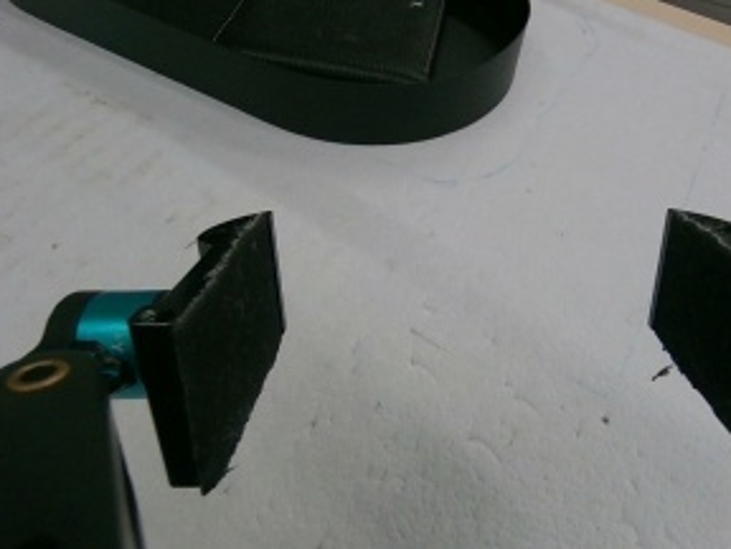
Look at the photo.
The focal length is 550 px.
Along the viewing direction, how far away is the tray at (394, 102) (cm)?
21.8 centimeters.
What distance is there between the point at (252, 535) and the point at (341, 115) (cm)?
15.4 centimeters.
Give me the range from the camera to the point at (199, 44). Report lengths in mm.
229 millimeters.
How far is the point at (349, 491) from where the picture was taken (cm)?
14.7 centimeters.
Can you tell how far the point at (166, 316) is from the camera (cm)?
7.9 centimeters.
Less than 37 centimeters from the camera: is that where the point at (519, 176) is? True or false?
True.
